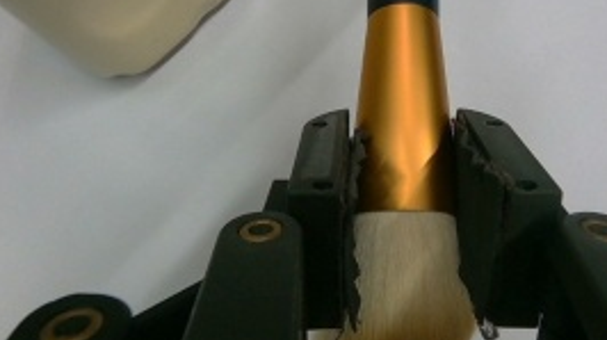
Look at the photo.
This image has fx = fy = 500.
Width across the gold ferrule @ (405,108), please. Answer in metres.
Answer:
0.019 meters
